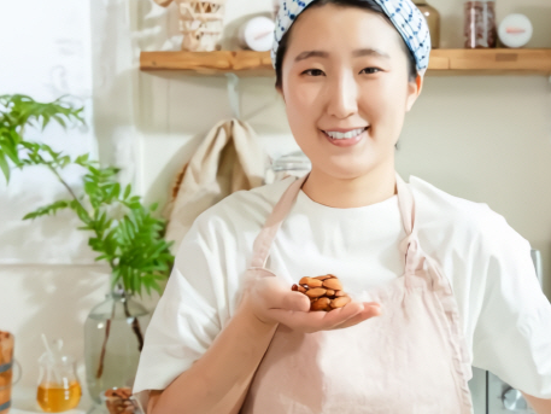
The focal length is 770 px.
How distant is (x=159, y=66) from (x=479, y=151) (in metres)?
0.73

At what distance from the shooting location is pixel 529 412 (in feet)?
4.60

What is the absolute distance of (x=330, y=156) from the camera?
0.98 m

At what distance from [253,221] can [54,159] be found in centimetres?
74

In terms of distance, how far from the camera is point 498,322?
105 centimetres

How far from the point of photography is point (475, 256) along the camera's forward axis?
3.40ft

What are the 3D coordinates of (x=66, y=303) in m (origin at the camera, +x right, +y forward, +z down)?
(-0.48, 1.84, 0.22)

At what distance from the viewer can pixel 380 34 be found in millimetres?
959

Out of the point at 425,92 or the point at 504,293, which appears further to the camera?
the point at 425,92

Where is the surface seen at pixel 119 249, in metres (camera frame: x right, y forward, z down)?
(-0.32, 1.62, 0.09)

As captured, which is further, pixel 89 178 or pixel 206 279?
pixel 89 178

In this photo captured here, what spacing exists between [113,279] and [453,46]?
90 cm

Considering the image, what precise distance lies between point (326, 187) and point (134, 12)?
911 mm

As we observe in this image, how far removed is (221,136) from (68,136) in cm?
34

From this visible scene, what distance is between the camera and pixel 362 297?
3.27ft

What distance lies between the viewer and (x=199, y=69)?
5.37 feet

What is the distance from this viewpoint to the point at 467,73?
1.65 meters

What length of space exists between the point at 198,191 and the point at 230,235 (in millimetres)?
653

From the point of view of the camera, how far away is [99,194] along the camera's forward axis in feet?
5.38

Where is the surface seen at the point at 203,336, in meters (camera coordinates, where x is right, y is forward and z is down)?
(-0.09, 1.01, 0.16)

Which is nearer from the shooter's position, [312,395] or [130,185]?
[312,395]
